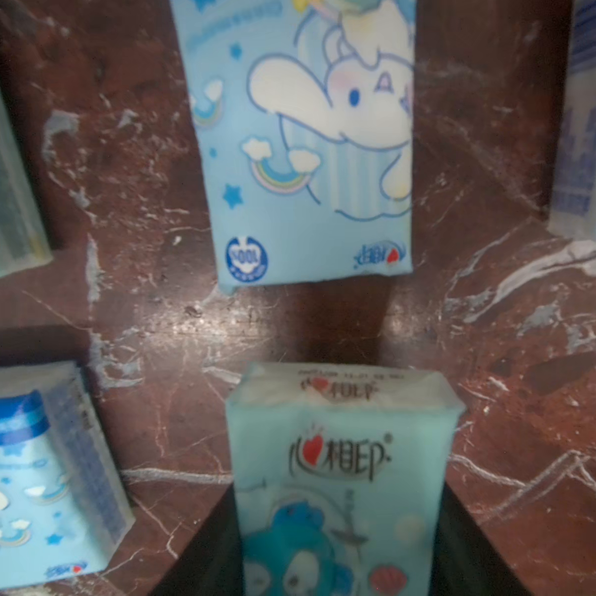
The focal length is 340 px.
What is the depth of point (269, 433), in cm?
7.1
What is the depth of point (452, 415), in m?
0.072
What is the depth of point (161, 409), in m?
0.131
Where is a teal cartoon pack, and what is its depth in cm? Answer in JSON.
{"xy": [300, 71], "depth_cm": 6.9}
